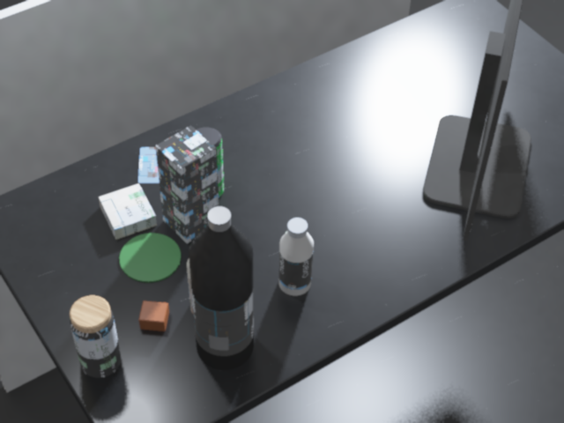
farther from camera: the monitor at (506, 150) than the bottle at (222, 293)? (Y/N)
Y
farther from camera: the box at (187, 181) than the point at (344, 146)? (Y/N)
N
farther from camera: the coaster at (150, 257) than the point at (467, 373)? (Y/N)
N
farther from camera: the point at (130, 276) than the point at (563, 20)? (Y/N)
N
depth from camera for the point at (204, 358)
1.53 metres
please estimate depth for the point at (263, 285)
1.64 metres
